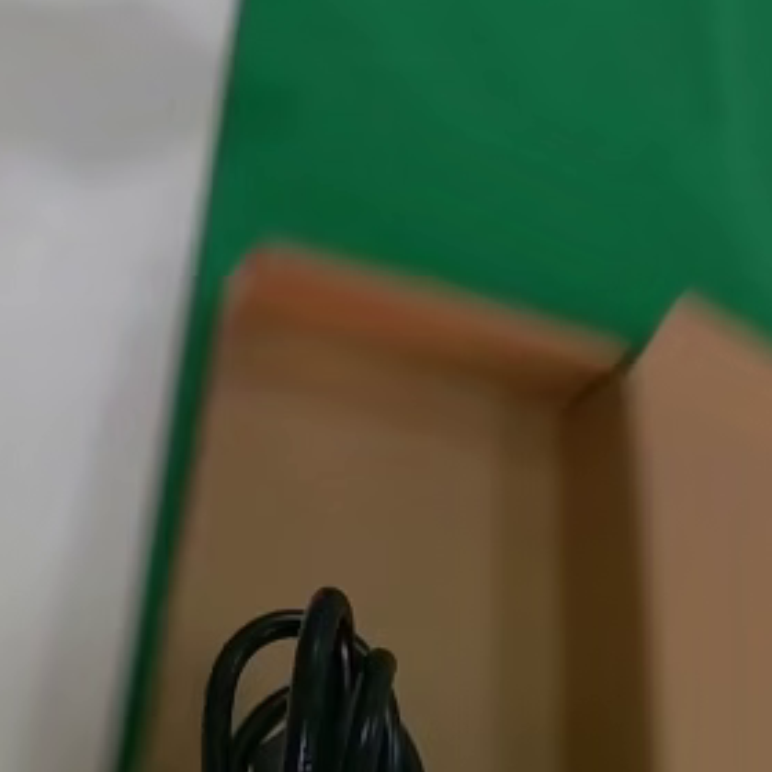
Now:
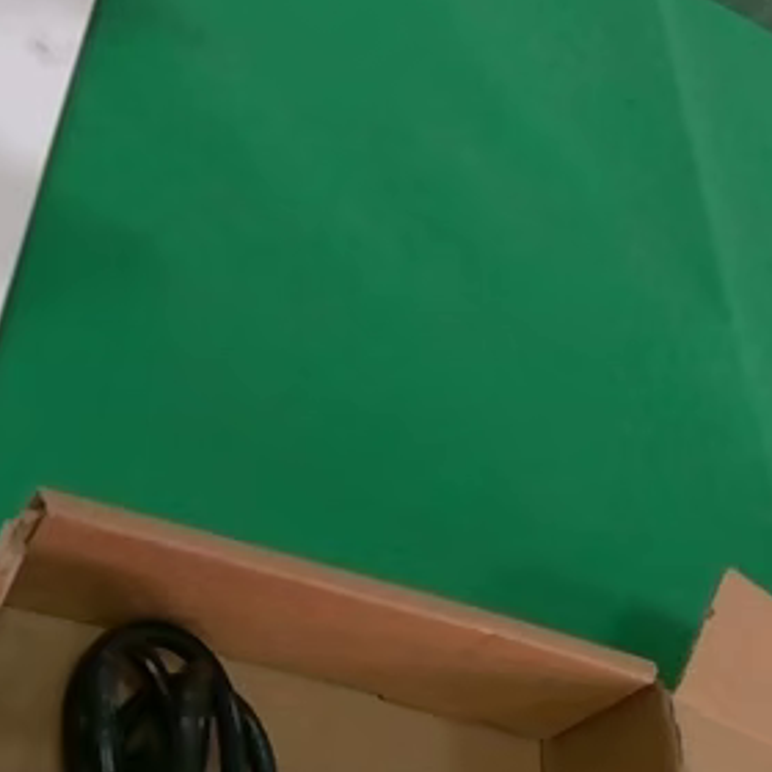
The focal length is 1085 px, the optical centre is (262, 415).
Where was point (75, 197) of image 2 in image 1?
[247, 69]
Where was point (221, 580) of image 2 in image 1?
[356, 298]
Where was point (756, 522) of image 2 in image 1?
[729, 279]
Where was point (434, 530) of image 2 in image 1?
[490, 282]
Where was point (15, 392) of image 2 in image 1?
[222, 197]
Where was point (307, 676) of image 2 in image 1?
[408, 365]
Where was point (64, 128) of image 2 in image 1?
[236, 20]
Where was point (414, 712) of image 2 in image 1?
[476, 389]
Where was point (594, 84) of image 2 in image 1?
out of view
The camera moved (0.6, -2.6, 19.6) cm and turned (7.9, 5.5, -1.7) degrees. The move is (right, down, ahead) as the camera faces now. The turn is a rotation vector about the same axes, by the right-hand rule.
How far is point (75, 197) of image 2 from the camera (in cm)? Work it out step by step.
Same point in image 1: (247, 69)
Lens distortion: small
Corrected for the turn = (247, 69) rotated by (-7.9, -5.5, 1.7) degrees = (152, 225)
Disparity in x = 152 - 75 = 77 px
Pixels from centre = 152 - 262 = -110 px
Depth = (focal length × move right - pixels from centre × move ahead) / disparity = (1085 × 0.6 - (-110) × 19.6) / 77 = (651 - (-2156)) / 77 = 2807 / 77 = 36.5 cm
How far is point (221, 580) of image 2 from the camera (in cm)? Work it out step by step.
Same point in image 1: (356, 298)
Lens distortion: small
Corrected for the turn = (356, 298) rotated by (-7.9, -5.5, 1.7) degrees = (252, 450)
Disparity in y = 450 - 580 = -130 px
Pixels from centre = 450 - 415 = 35 px
Depth = (focal length × move down - pixels from centre × move ahead) / disparity = (1085 × (-2.6) - 35 × 19.6) / (-130) = (-2821 - 686) / (-130) = -3507 / (-130) = 27.0 cm
